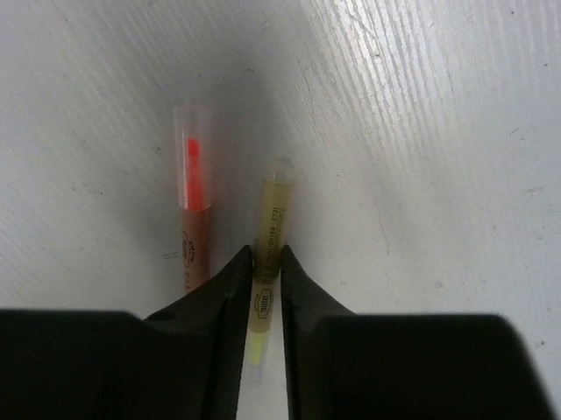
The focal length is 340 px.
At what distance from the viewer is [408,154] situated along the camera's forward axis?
0.419ft

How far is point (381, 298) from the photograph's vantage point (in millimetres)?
161

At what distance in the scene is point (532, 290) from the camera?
15.6 cm

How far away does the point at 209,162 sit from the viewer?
0.426ft

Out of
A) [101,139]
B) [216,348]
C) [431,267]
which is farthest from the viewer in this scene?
[431,267]

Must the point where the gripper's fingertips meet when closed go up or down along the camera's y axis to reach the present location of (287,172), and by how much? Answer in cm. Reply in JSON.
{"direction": "up", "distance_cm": 3.3}

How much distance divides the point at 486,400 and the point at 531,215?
14.0 cm

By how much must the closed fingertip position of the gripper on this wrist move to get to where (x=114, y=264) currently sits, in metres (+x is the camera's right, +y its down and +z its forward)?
(-0.069, 0.006, 0.006)

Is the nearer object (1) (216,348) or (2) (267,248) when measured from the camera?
(1) (216,348)

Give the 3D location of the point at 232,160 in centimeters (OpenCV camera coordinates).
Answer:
(-1.8, -2.1, 13.0)

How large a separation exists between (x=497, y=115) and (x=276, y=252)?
9.7cm

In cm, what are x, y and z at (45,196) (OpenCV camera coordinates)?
(-9.7, -0.8, 14.0)

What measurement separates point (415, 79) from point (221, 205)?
84mm

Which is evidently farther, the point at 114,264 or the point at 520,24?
the point at 114,264

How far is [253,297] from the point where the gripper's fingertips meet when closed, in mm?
22

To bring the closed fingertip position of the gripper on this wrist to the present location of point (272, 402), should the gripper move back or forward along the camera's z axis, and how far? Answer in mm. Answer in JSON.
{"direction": "forward", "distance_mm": 50}

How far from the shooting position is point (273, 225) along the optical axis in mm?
138

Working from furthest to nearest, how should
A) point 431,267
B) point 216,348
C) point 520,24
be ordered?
point 431,267 → point 520,24 → point 216,348

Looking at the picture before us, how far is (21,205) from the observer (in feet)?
0.466

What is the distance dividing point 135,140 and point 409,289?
133 millimetres

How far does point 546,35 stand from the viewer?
108 mm

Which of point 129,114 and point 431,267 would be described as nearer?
point 129,114

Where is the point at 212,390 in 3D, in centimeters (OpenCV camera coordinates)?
(-1.3, 3.3, 6.5)

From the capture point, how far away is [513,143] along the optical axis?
0.125 meters

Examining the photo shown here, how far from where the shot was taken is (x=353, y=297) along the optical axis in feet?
0.527
